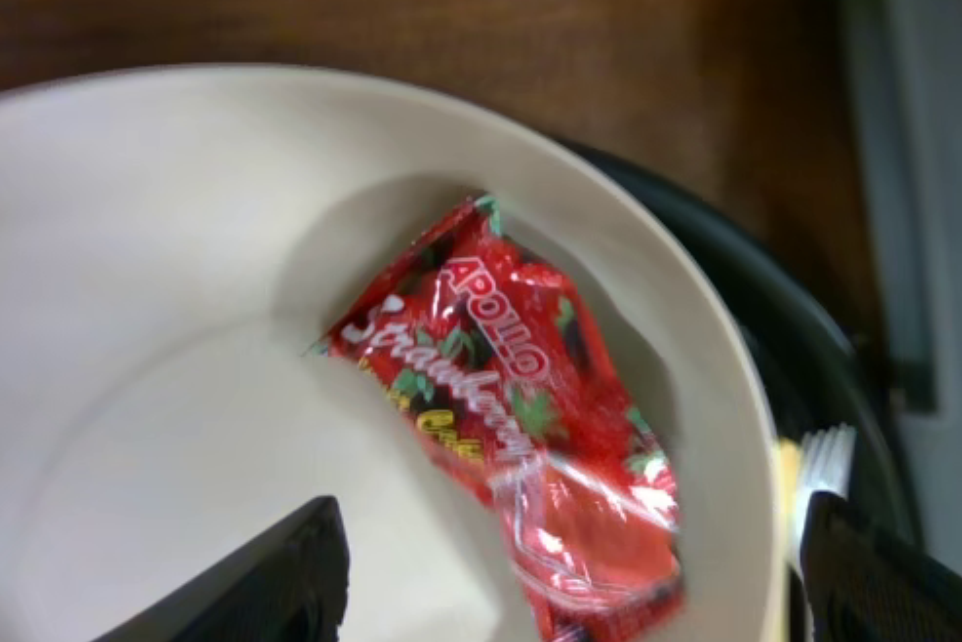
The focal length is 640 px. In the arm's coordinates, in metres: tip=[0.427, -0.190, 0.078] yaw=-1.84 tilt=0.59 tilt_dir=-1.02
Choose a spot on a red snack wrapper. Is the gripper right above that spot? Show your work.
Red snack wrapper: at (467, 328)
Where the gripper would land: (482, 449)
Error right in the image ~ -0.002 m
Error up in the image ~ 0.026 m
Image right, in the arm's axes = (cos(yaw), sin(yaw)) = (cos(-1.84), sin(-1.84)) = (-0.266, -0.964)
Image up, in the arm's axes = (-sin(yaw), cos(yaw)) = (0.964, -0.266)
Move = error right * image right + error up * image up = -0.002 * (-0.266, -0.964) + 0.026 * (0.964, -0.266) = (0.026, -0.005) m
New position = tip + move = (0.427, -0.190) + (0.026, -0.005) = (0.453, -0.195) m
Length of the move = sqrt(0.026**2 + (-0.005)**2) = 0.026 m
Lined up (within 0.02 m)? 0.026 >= 0.02, so no
